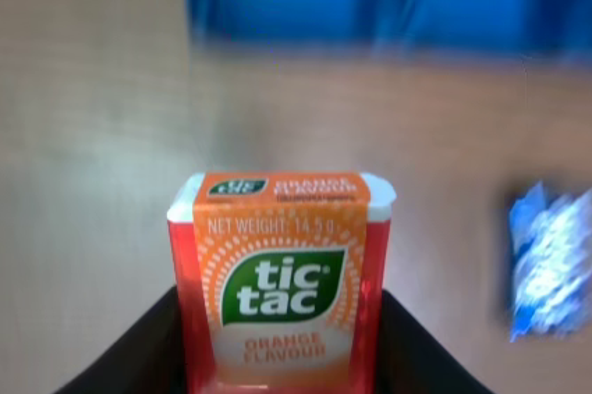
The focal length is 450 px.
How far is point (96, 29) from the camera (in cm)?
26.9
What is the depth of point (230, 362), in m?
0.081
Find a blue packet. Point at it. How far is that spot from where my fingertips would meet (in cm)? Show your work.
Where the fingertips would meet: pixel (274, 314), depth ≈ 9.7 cm
Blue packet: pixel (552, 229), depth ≈ 28.9 cm
Ahead = object depth - fingertip depth = 28.9 - 9.7 = 19.2 cm
Right of the fingertips ≈ 18.0 cm
Down from the fingertips ≈ 1.6 cm
Distance = √(ahead² + right² + down²) = √(19.2² + 18.0² + 1.6²) = 26.4 cm
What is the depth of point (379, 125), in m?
0.282
